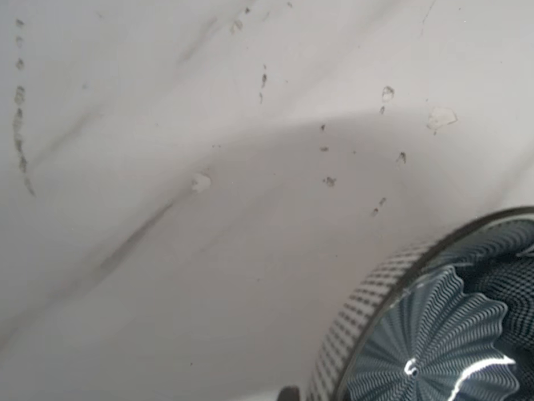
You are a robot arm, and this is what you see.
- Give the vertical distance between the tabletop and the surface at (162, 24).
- The surface at (162, 24) is 0.0 cm above the tabletop.
